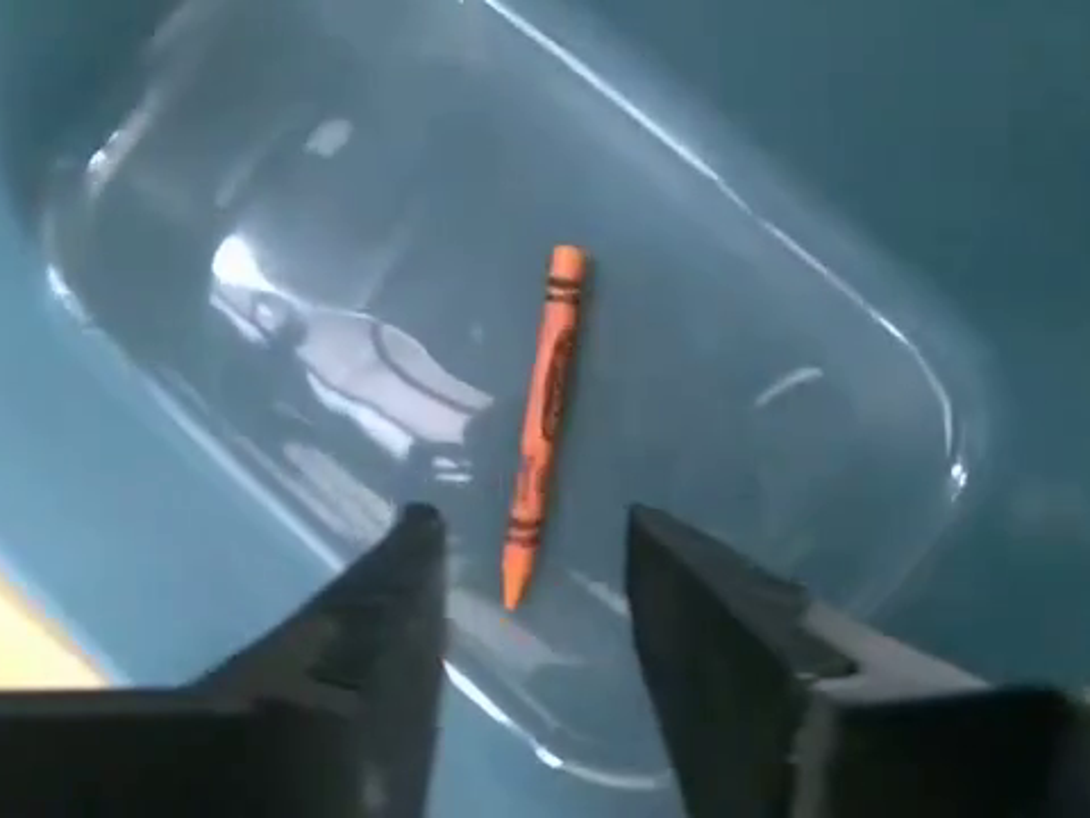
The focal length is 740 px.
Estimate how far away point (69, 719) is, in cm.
3.4
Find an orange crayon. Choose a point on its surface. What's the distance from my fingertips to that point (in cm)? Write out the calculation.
Where the fingertips would meet: pixel (547, 535), depth ≈ 10.9 cm
Orange crayon: pixel (566, 269), depth ≈ 18.6 cm
Forward = object depth - fingertip depth = 18.6 - 10.9 = 7.7 cm
Right of the fingertips ≈ 1.2 cm
Down from the fingertips ≈ -5.4 cm
Straight-line distance = sqrt(forward^2 + right^2 + down^2) = sqrt(7.7^2 + 1.2^2 + (-5.4)^2) = 9.5 cm
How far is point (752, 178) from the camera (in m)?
0.18
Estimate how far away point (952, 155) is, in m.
0.14
